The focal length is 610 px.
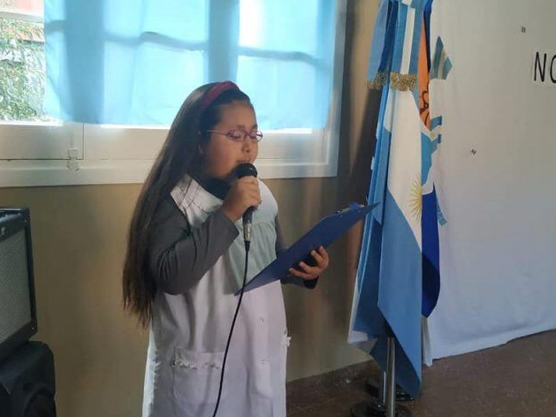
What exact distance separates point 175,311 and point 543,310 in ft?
7.91

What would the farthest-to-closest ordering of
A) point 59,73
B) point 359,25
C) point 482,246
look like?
point 482,246
point 359,25
point 59,73

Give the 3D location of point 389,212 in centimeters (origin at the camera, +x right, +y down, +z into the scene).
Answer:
(34, 1, 187)

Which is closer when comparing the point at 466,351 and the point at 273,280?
the point at 273,280

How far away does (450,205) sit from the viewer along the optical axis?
260 centimetres

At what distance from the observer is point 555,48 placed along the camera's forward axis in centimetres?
289

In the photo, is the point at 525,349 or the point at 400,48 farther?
the point at 525,349

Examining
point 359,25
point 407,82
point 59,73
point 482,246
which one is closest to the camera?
point 59,73

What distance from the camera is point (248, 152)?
49.3 inches

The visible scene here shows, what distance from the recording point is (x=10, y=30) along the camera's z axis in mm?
1567

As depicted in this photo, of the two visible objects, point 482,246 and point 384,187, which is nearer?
point 384,187

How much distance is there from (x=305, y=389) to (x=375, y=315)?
21.4 inches

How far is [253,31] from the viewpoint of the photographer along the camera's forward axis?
1.93 metres

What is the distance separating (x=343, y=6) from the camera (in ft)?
7.18

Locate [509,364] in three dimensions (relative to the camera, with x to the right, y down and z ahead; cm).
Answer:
(102, 69, 269)

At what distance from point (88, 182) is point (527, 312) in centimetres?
226

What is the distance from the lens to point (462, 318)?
2.74m

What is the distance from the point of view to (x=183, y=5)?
176 cm

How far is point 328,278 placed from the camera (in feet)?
7.68

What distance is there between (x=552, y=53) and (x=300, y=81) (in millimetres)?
1510

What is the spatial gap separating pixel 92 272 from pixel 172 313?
61 centimetres

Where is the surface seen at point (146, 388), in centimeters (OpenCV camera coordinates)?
(-28, 39, 132)

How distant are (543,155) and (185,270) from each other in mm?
2350
